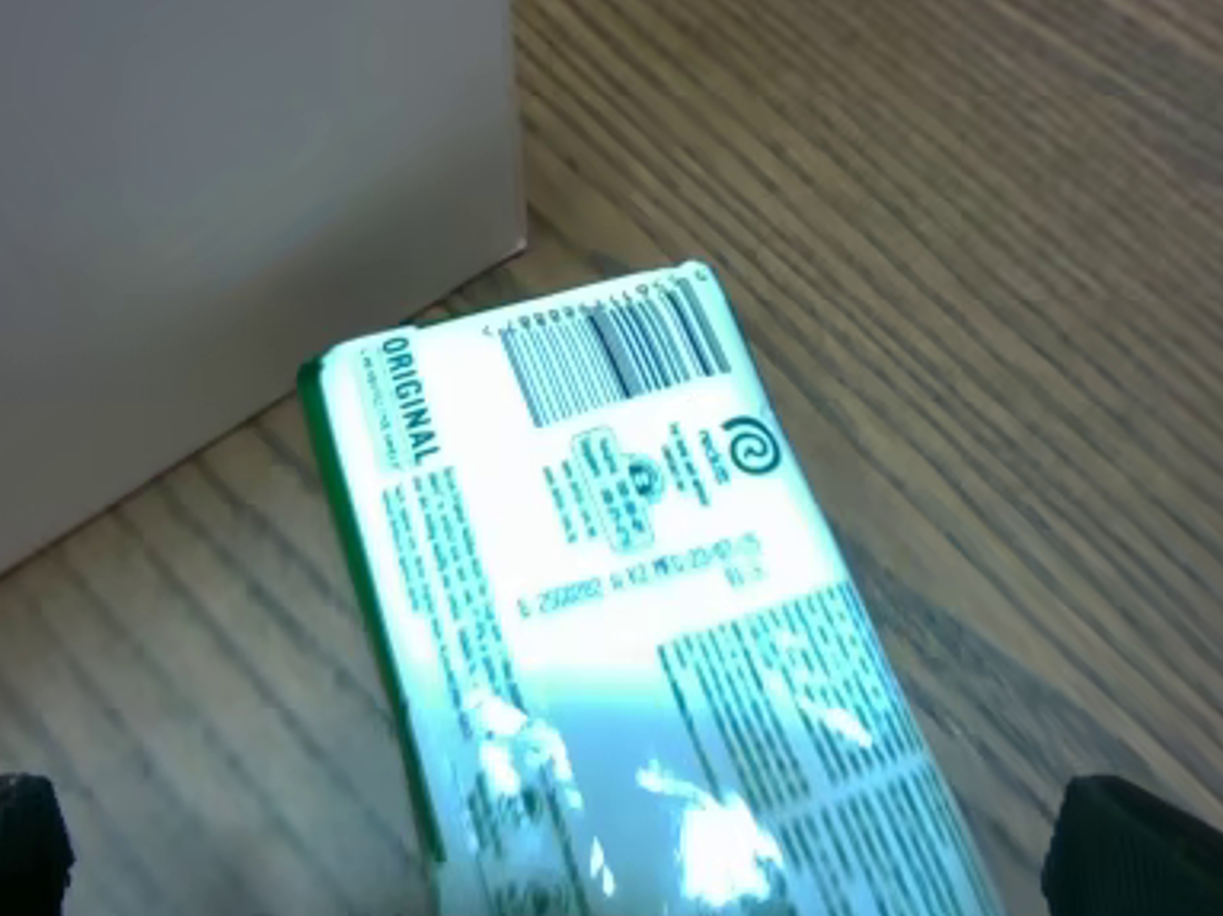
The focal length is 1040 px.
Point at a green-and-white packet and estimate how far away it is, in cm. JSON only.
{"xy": [633, 662], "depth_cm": 11.1}
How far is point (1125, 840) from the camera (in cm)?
8.2
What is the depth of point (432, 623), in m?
0.113
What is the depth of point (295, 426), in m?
0.153
